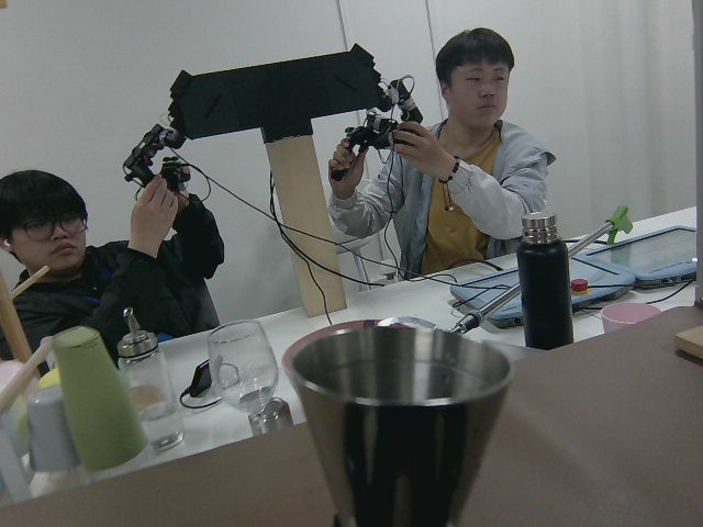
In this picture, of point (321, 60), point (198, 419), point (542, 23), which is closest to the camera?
point (198, 419)

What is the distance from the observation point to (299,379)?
0.640ft

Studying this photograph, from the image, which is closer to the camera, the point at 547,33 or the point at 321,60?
the point at 321,60

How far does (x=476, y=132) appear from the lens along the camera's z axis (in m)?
1.403

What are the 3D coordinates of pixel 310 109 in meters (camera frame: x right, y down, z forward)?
(-0.086, -0.326, 1.057)

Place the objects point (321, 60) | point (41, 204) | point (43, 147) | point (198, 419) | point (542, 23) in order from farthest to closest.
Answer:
point (542, 23) → point (43, 147) → point (41, 204) → point (321, 60) → point (198, 419)

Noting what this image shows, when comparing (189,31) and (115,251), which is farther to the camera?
(189,31)

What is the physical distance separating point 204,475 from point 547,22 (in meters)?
2.766

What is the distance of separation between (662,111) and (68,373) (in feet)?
8.777

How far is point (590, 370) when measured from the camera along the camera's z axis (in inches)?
21.36

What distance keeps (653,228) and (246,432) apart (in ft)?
3.708

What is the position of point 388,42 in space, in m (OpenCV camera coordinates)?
(0.169, -1.048, 2.386)

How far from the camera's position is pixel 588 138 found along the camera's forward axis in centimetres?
276.5

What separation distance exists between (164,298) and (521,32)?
2.202 metres

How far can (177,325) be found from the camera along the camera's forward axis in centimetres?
127.2

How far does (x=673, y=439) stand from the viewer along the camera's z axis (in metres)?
0.419

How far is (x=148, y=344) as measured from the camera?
27.64 inches

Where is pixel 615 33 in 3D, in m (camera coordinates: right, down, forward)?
(1.261, -1.116, 2.434)

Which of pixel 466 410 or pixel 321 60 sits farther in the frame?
pixel 321 60

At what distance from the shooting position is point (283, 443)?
51.3cm

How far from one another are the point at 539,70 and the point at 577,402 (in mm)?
2516

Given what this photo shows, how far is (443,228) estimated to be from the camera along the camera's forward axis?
149.2 centimetres

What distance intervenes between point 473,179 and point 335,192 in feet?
1.247
